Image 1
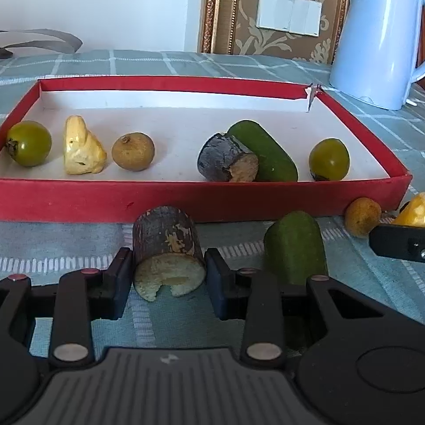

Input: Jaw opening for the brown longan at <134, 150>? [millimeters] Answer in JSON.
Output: {"estimate_mm": 31}
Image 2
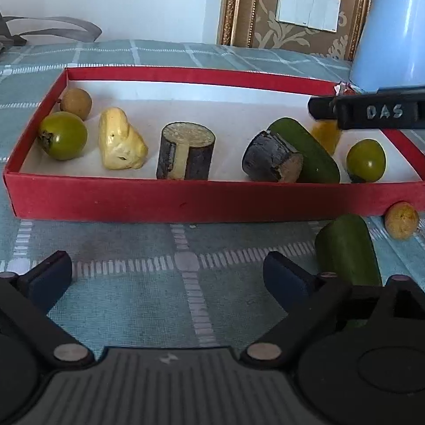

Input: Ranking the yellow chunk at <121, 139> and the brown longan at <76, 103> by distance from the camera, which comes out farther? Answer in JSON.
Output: {"estimate": "brown longan"}
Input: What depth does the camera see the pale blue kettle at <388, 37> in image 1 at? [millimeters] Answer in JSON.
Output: {"estimate_mm": 418}
